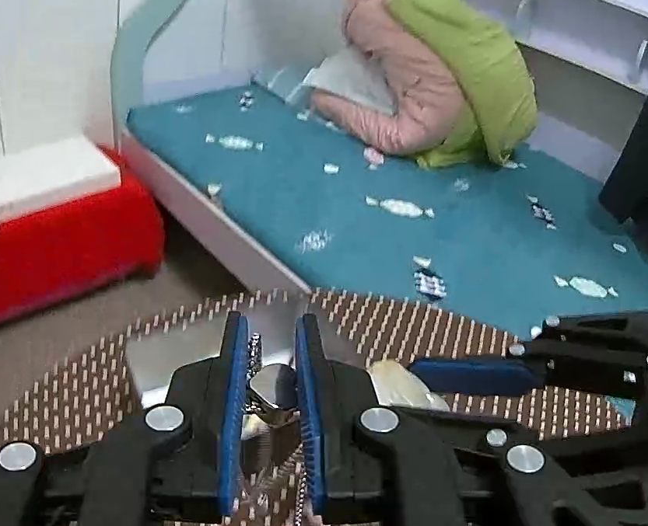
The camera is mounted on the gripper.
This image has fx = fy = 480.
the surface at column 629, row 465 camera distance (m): 0.12
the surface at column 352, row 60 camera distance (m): 1.43
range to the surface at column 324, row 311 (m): 0.45
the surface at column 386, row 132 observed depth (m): 1.36
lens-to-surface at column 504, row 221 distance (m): 1.19
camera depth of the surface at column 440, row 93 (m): 1.26
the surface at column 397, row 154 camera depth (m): 1.37
